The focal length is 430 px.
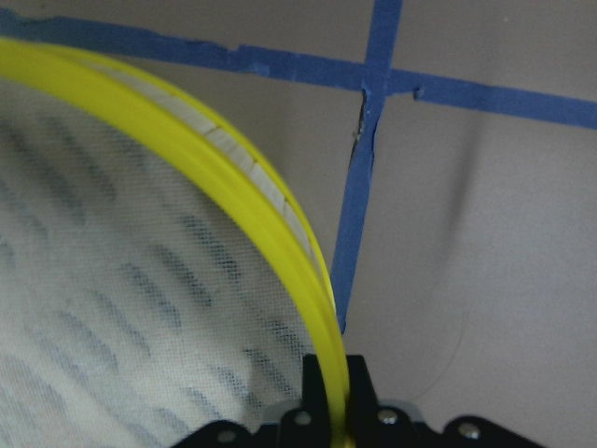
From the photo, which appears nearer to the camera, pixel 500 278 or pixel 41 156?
pixel 41 156

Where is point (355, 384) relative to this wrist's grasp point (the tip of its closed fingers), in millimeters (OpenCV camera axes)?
(5, -9, -25)

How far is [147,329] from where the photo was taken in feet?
0.516

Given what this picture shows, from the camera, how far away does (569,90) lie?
0.161 metres

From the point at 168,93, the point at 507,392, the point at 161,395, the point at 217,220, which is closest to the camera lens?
the point at 168,93

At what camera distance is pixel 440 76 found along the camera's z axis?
0.158 meters

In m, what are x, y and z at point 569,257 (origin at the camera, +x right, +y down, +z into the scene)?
(0.110, 0.015, 0.179)

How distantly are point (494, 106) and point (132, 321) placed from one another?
6.13 inches

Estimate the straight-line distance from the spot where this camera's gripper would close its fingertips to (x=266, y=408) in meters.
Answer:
0.027

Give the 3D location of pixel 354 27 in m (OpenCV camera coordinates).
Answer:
(0.018, -0.069, 0.153)

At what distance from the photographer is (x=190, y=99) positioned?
14.7cm

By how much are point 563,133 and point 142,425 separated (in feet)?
0.647

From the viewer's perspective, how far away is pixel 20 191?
5.56 inches

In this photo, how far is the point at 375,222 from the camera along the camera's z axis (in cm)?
17.3

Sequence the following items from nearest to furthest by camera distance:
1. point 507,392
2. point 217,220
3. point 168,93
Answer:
point 168,93 → point 217,220 → point 507,392

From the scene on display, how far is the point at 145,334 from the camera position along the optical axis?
158 millimetres

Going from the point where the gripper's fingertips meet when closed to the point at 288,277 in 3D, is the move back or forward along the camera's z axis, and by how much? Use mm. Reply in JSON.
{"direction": "back", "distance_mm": 48}

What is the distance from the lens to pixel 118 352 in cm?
15.9

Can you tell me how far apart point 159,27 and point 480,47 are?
11.5 cm

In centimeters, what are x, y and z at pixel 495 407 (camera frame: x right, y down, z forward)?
(8.8, 8.5, 19.7)

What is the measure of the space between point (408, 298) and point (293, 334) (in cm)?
5.7

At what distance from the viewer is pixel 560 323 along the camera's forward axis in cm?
18.7

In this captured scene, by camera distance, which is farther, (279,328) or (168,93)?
(279,328)

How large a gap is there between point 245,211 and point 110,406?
0.111m

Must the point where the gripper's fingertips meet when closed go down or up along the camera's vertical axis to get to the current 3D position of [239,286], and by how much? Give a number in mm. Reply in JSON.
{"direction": "up", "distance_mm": 38}

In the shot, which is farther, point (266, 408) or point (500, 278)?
point (500, 278)
